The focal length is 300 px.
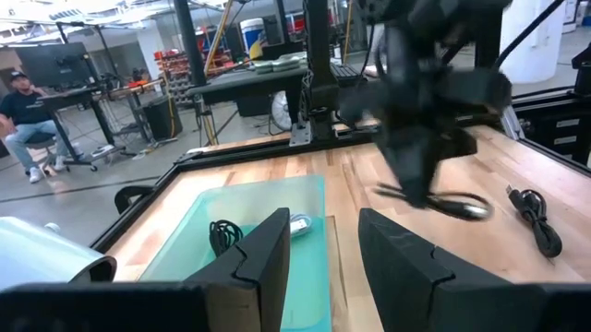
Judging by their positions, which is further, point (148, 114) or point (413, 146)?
point (148, 114)

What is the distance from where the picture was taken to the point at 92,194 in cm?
287.5

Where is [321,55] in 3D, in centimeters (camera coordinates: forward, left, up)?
(59.6, -4.7, 22.6)

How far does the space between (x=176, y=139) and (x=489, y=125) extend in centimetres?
392.8

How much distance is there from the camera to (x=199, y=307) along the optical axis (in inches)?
1.38

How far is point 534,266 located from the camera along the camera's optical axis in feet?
0.991

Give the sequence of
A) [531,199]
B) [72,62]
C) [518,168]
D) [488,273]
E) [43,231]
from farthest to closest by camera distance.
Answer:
[72,62] → [518,168] → [531,199] → [43,231] → [488,273]

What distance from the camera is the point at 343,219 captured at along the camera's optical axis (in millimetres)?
437

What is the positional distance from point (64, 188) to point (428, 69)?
388.7 centimetres

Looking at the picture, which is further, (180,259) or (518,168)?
(518,168)

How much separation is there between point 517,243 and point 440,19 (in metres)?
0.259

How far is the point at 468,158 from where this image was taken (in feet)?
1.760

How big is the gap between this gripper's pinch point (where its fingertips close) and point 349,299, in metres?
0.233

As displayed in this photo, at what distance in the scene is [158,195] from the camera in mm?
634

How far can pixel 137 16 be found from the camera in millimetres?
4003

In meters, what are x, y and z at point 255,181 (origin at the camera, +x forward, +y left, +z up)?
(0.615, 0.088, -0.026)

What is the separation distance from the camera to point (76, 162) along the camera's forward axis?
341.5 cm

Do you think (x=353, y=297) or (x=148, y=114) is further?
(x=148, y=114)

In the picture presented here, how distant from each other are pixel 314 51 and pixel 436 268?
0.583 meters

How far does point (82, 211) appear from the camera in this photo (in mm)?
2549

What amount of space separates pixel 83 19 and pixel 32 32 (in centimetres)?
58.5

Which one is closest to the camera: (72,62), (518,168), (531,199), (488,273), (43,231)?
(488,273)

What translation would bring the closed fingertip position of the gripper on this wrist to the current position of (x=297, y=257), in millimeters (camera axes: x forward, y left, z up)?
(267, 10, -93)

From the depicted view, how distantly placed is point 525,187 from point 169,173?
691 millimetres

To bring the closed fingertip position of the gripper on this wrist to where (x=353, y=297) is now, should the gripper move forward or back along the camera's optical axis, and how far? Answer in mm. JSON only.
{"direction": "forward", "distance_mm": 199}

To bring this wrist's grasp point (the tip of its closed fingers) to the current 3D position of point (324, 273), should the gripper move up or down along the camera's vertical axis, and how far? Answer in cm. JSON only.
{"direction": "down", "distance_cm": 10.2}

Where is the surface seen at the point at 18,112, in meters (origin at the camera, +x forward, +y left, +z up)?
(3.152, 2.984, 0.596)
